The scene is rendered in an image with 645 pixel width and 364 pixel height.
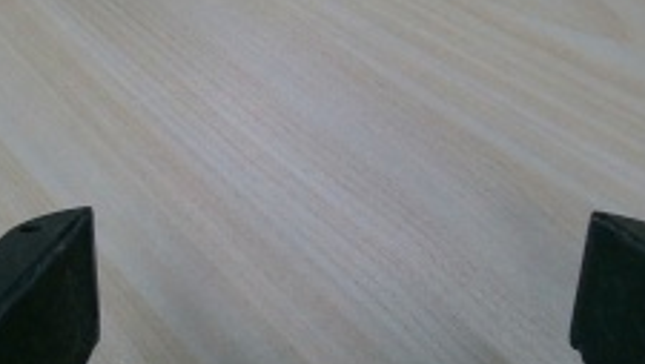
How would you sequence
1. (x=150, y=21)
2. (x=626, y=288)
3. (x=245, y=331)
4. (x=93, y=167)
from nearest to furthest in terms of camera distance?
(x=626, y=288), (x=245, y=331), (x=93, y=167), (x=150, y=21)

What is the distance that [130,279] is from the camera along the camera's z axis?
0.13m

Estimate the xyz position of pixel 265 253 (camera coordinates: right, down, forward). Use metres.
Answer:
(-0.013, 0.016, 0.136)

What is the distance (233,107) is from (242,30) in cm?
2.6

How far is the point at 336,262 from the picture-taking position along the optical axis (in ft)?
0.44

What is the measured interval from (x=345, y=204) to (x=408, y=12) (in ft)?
0.20

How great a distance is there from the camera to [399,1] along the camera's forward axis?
0.17 m

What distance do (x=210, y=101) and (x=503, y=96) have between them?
0.07 metres

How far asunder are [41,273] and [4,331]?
11 millimetres

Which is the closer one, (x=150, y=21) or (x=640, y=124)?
(x=640, y=124)

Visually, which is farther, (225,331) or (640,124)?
(640,124)

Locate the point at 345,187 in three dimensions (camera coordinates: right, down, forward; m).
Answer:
(0.005, 0.001, 0.144)

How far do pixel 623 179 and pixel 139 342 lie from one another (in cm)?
11.1

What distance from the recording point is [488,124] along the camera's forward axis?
15.1 centimetres

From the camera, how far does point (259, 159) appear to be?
148 mm

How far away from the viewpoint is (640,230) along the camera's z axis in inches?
3.48

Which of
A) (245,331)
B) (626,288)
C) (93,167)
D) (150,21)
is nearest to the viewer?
(626,288)

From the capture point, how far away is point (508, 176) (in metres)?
0.14

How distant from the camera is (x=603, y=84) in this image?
0.16 m

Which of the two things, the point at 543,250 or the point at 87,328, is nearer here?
the point at 87,328

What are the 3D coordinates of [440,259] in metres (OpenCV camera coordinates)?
(0.025, 0.016, 0.134)

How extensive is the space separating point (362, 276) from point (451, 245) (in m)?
0.02

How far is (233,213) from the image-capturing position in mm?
141
